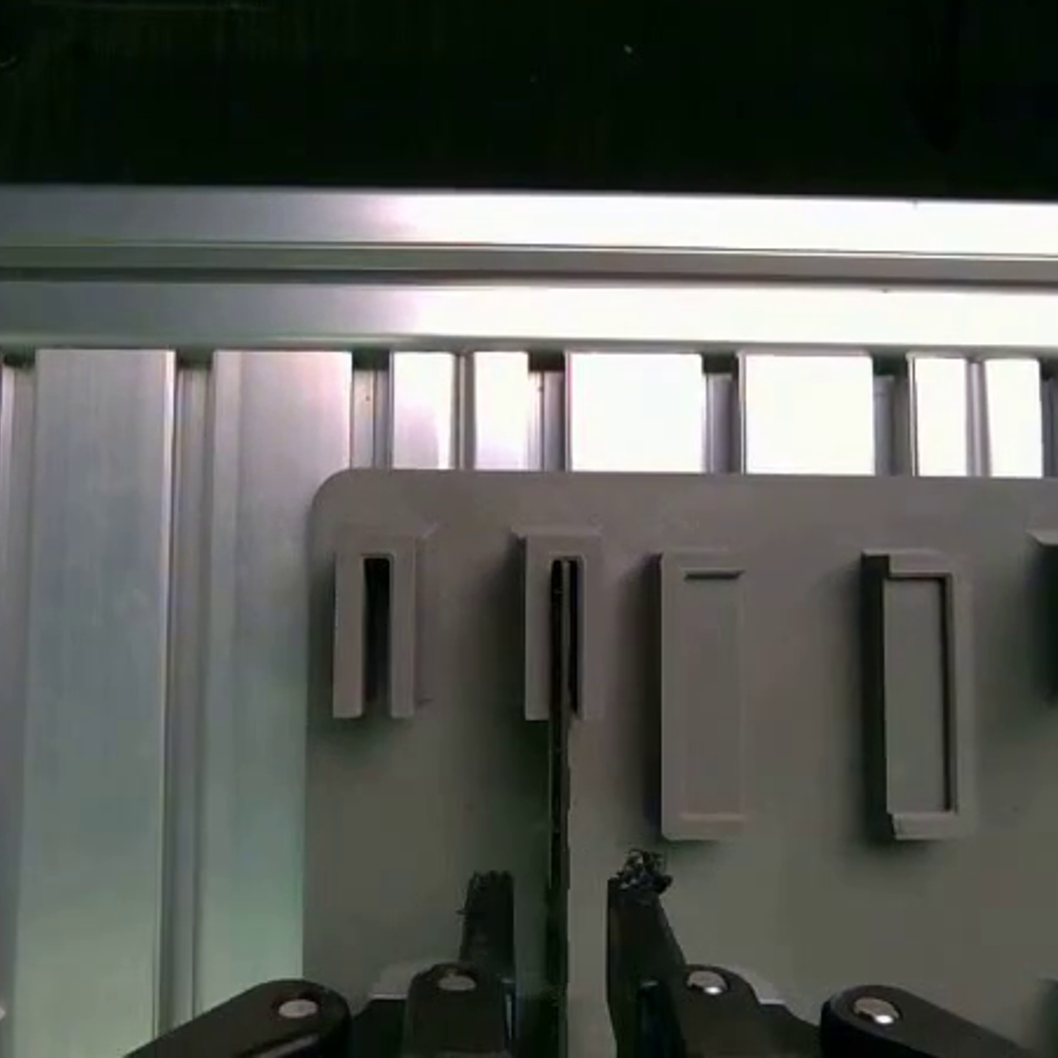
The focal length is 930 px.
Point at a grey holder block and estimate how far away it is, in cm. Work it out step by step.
Position in the image: (918, 594)
Endpoints: (916, 551), (920, 838)
Apparent size = sqrt((920 - 916)^2 + (838 - 551)^2) = 287 px
True size: about 5.8 cm
Distance = focal length * true size / apparent size = 930 * 5.8 / 287 = 18.8 cm
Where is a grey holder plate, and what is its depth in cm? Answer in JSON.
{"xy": [829, 665], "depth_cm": 20.1}
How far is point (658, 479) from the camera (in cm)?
20.2
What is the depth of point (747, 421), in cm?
20.9
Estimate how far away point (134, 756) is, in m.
0.201
